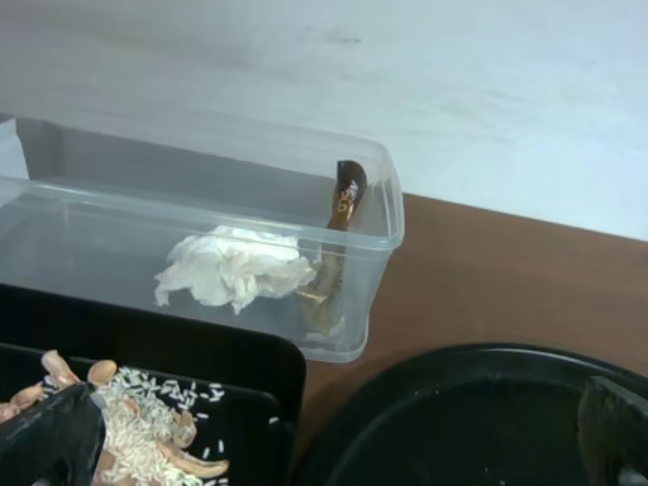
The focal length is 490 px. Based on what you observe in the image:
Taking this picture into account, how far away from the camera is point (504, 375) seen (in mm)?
355

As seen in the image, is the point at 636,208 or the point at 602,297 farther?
the point at 636,208

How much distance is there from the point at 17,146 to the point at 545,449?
0.46 m

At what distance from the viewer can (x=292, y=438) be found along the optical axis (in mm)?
262

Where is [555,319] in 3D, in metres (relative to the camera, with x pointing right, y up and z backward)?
(0.212, -0.070, -0.438)

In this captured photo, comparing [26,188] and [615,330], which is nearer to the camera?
[26,188]

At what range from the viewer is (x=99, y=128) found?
46.7cm

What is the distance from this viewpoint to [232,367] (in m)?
0.31

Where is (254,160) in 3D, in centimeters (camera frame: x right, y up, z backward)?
(-6.7, 8.1, -47.8)

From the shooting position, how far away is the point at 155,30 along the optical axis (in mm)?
568

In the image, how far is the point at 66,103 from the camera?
2.053 ft

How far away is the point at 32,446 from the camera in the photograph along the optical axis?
0.252ft

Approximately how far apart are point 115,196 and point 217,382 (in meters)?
0.13

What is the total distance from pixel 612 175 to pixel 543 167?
8.7 cm

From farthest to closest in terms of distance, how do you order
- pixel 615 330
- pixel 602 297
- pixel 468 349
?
pixel 602 297 → pixel 615 330 → pixel 468 349

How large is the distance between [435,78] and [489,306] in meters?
0.27

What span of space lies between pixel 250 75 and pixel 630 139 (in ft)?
1.51

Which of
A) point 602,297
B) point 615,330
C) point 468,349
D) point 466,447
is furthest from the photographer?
point 602,297

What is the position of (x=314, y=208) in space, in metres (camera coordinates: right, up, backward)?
(-0.009, 0.035, -0.497)

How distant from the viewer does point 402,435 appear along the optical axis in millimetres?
300

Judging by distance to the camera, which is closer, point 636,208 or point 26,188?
point 26,188

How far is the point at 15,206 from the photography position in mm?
315

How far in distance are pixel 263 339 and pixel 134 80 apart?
0.44 m
